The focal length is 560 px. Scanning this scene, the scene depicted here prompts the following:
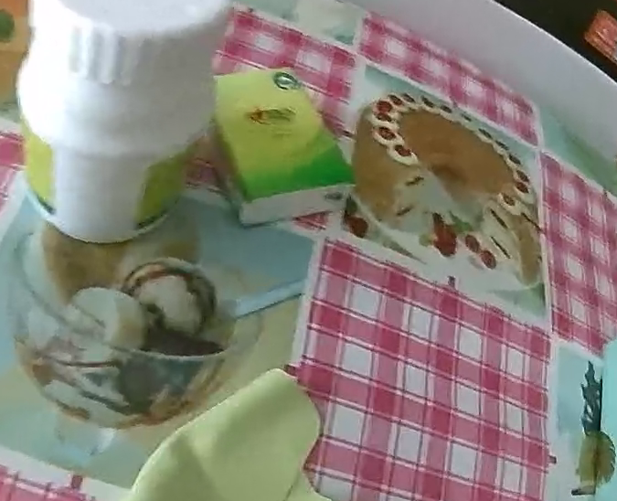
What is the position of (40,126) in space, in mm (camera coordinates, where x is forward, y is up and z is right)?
(143, 38, -73)

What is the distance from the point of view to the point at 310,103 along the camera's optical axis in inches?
9.28

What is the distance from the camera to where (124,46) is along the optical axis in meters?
0.118

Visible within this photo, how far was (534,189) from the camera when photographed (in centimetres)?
30.8

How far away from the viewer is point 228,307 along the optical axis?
0.665 ft

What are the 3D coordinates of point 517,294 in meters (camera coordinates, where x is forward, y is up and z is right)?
(0.261, -0.017, 0.102)

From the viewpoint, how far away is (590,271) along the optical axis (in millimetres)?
298

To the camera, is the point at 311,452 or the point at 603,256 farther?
the point at 603,256

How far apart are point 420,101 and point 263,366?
183mm

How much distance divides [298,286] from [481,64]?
26.6 cm

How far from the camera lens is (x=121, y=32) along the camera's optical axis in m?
0.115

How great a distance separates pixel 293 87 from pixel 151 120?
0.107 metres

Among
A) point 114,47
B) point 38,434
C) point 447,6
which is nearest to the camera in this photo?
point 114,47

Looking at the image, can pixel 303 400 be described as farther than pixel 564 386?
No

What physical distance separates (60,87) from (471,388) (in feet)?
0.620

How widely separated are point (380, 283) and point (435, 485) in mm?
84

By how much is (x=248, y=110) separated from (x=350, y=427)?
0.129 m

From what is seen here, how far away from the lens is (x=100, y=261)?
0.194m

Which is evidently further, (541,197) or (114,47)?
(541,197)

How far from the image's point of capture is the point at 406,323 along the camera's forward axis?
22.9 centimetres

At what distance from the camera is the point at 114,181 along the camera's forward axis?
159 millimetres

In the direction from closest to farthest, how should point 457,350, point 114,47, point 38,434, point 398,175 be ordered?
point 114,47, point 38,434, point 457,350, point 398,175

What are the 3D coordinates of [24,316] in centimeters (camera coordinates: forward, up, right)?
(17.2, -2.0, -9.5)
